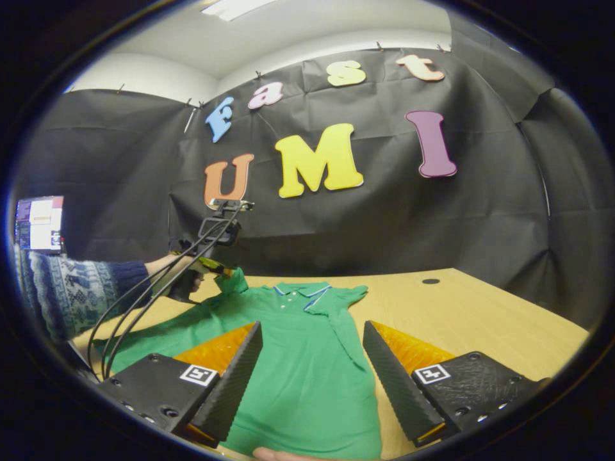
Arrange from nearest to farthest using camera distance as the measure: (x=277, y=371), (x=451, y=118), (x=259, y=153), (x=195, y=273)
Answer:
(x=277, y=371) < (x=195, y=273) < (x=451, y=118) < (x=259, y=153)

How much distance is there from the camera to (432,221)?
2.103 feet

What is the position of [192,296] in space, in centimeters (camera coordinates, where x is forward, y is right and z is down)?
(53.9, -36.2, 23.0)

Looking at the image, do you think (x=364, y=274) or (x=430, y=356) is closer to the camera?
(x=430, y=356)

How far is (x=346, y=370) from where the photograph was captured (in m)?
0.207

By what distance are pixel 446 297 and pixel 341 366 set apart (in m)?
0.337

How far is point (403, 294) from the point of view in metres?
0.464

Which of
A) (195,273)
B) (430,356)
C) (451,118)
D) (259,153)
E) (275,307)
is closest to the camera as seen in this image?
(430,356)

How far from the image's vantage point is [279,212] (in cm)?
84.0

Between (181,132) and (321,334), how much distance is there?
1.523 m

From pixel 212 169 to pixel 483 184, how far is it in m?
1.259

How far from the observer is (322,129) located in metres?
0.777

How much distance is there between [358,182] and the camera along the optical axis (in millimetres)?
724

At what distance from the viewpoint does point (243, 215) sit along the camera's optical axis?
0.896 meters

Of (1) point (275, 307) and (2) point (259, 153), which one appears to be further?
(2) point (259, 153)

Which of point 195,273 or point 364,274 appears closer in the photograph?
point 195,273

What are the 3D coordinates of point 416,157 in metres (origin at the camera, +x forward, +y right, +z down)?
(0.629, 0.392, -0.304)

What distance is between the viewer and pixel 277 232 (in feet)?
2.760

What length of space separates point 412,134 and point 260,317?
830 mm

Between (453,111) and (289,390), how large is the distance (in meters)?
1.053

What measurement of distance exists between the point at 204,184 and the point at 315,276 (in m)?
0.801

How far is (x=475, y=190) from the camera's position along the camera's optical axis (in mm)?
549

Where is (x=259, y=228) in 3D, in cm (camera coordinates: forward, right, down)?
(86.9, -20.9, -0.8)
